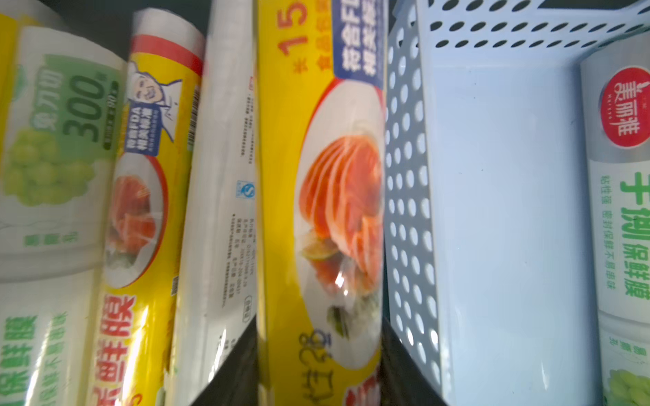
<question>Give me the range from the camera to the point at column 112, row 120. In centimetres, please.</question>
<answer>12.8 centimetres</answer>
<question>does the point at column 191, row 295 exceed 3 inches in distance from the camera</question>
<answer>yes</answer>
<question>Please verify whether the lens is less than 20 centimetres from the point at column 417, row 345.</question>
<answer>yes</answer>
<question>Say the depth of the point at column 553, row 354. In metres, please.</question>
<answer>0.194 metres</answer>
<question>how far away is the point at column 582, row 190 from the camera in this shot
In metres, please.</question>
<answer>0.199 metres</answer>
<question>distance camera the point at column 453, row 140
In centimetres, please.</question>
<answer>18.4 centimetres</answer>
